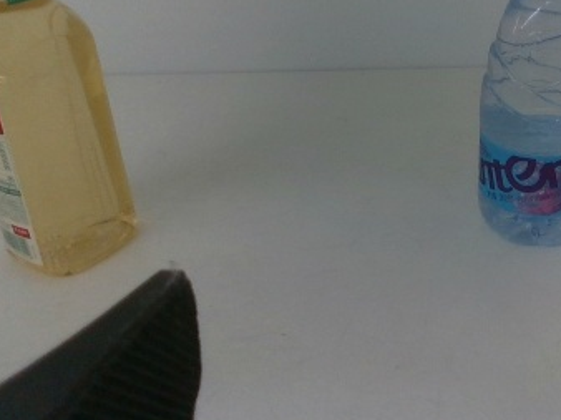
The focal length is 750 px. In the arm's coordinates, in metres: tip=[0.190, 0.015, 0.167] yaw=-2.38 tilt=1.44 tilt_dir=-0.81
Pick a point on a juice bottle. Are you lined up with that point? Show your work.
Juice bottle: at (30, 110)
Going straight down, the gripper lands: below the image
Error right in the image ≈ -0.177 m
Error up in the image ≈ 0.230 m
Image right, in the arm's axes = (cos(yaw), sin(yaw)) = (cos(-2.38), sin(-2.38)) = (-0.724, -0.690)
Image up, in the arm's axes = (-sin(yaw), cos(yaw)) = (0.690, -0.724)
Move = error right × image right + error up × image up = -0.177 × (-0.724, -0.690) + 0.230 × (0.690, -0.724) = (0.287, -0.044) m
Target = tip + move = (0.190, 0.015) + (0.287, -0.044) = (0.477, -0.029) m
Length of the move = √(0.287² + (-0.044)²) = 0.290 m
Lined up (within 0.02 m)? 0.290 ≥ 0.02, so no
